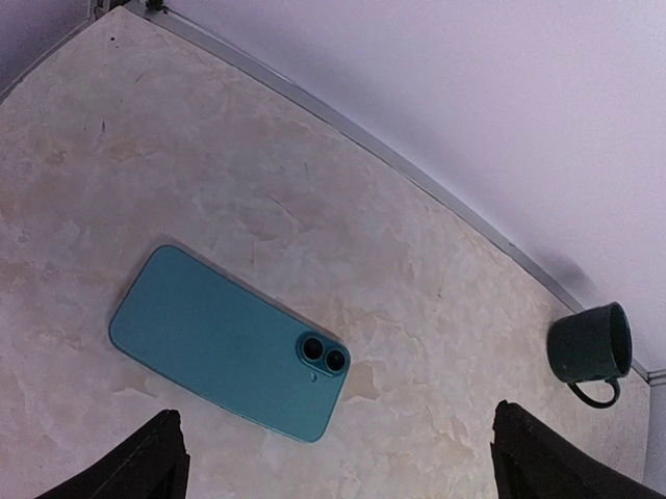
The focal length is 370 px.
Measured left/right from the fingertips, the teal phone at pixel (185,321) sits 0.087 m to the left.
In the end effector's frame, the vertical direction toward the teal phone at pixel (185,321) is down.
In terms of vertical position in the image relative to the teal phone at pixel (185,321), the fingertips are further down.
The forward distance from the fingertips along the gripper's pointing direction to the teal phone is 0.099 m.
